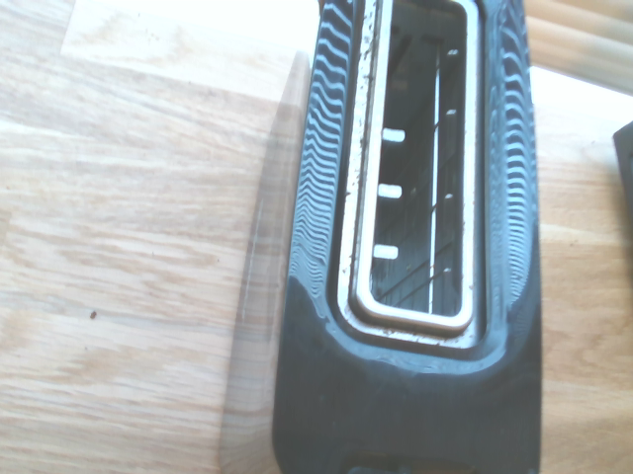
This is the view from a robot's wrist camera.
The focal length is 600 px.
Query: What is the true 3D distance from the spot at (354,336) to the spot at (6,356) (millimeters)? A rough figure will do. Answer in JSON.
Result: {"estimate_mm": 198}
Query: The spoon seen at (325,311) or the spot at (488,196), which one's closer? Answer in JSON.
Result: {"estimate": null}
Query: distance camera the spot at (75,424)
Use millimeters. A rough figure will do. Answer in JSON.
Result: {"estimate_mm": 285}
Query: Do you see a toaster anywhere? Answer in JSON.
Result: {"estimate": true}
